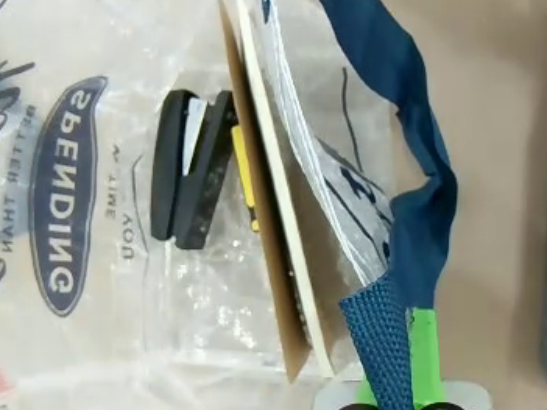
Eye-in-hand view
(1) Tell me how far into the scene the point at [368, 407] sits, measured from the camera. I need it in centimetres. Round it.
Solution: 11 centimetres
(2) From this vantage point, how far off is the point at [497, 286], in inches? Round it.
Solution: 14 inches
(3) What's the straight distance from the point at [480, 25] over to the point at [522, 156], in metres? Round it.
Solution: 0.10 metres
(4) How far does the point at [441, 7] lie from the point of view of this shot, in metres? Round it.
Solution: 0.40 metres
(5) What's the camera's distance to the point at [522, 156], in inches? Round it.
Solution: 15 inches
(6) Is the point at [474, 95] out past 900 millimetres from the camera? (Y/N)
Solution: N
